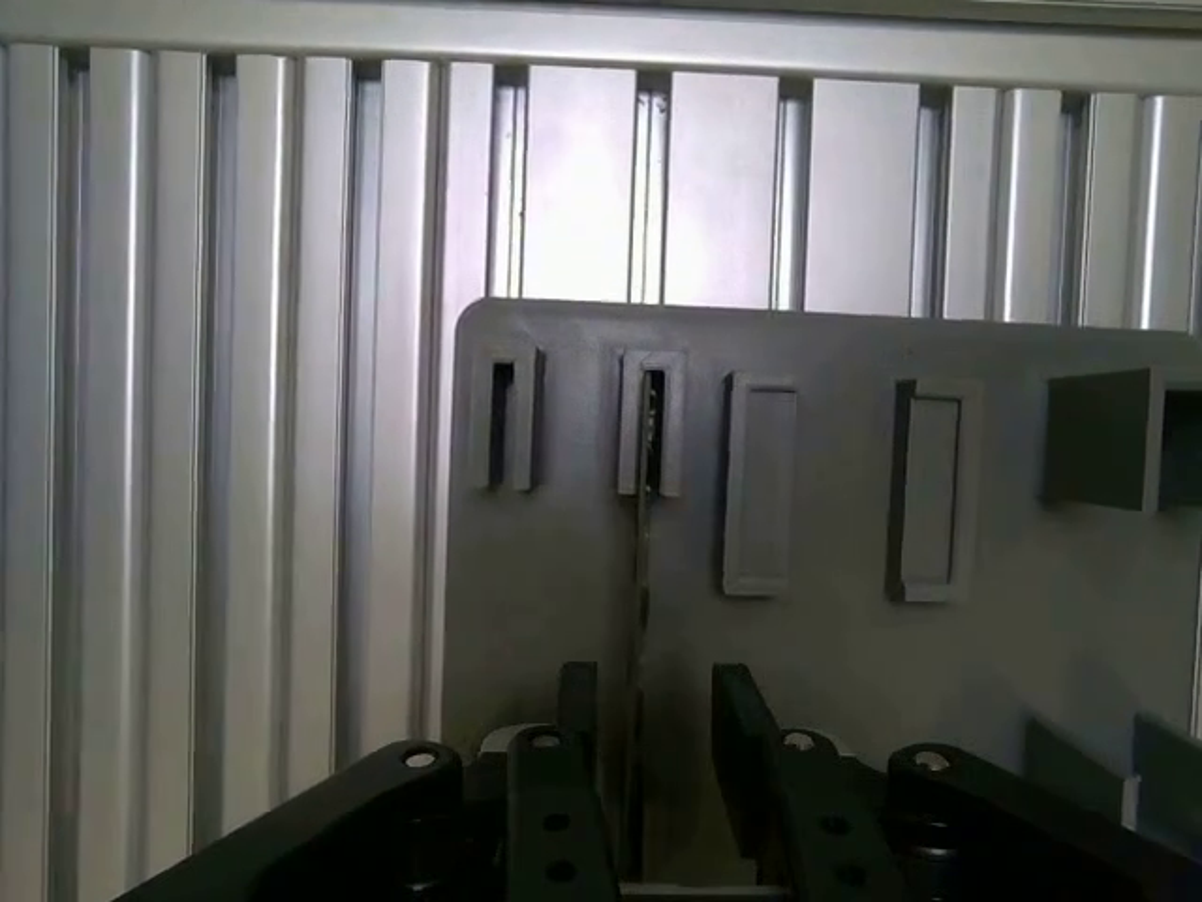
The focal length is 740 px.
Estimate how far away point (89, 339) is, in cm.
20.4
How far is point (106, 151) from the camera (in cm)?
20.2
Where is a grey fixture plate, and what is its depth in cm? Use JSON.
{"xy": [1065, 628], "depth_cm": 20.2}
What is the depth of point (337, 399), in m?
0.205
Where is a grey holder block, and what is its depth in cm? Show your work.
Location: (1124, 431)
Opposite edges: (1122, 373), (1122, 508)
Size in the image = 508 − 373 = 135 px
Real size ≈ 3.2 cm
Distance = focal length × real size / size in the image = 740 × 3.2 / 135 = 17.5 cm
